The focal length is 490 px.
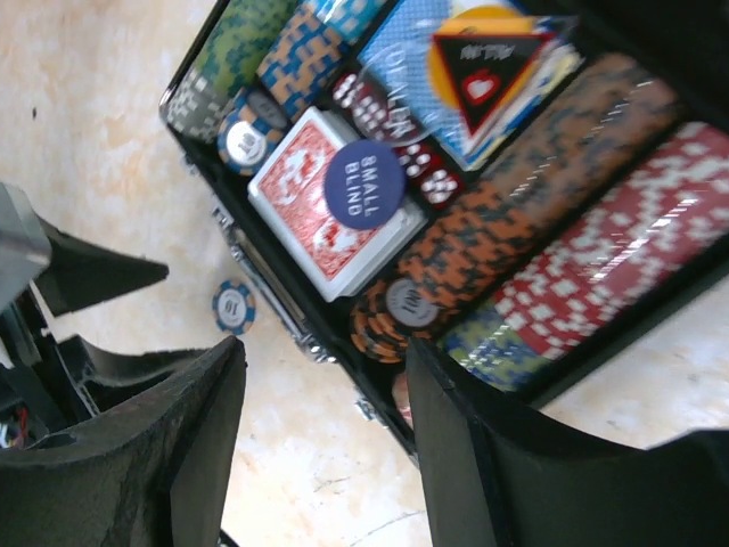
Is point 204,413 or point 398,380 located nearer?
point 204,413

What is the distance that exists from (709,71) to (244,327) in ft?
0.951

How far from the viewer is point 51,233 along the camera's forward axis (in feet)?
0.880

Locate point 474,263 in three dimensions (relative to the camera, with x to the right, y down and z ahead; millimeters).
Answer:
(49, -4, 223)

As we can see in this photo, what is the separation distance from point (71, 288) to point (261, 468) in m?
0.177

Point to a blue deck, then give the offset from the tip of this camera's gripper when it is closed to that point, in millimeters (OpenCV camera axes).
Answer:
(416, 46), offset (36, -132, 93)

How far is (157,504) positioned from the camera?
74 mm

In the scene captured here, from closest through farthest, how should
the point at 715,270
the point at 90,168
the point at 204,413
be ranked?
1. the point at 204,413
2. the point at 715,270
3. the point at 90,168

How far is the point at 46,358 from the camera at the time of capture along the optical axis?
23.0 cm

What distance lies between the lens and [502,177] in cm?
21.5

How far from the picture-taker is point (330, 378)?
12.42 inches

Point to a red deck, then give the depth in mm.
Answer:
(296,199), 285 mm

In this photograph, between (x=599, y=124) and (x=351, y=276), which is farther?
(x=351, y=276)

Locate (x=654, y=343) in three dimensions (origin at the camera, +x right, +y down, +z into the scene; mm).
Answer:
(133, 32, 230)

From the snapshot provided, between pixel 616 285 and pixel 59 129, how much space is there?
19.06 inches

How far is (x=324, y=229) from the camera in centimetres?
27.6

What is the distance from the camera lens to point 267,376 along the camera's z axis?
1.119ft

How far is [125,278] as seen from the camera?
1.043 ft

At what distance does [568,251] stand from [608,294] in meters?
0.023
